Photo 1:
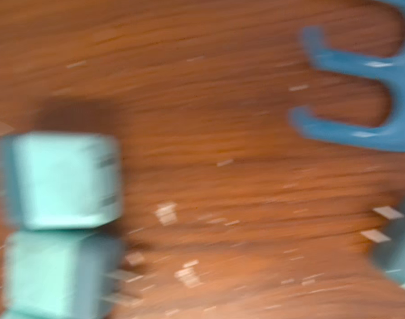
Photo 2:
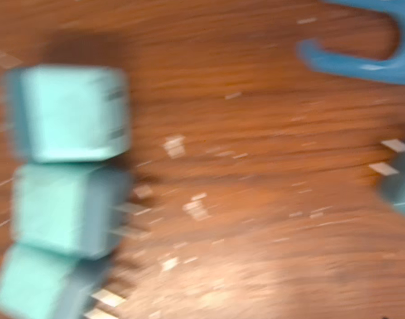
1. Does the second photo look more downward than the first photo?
yes
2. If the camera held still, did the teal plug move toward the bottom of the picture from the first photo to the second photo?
no
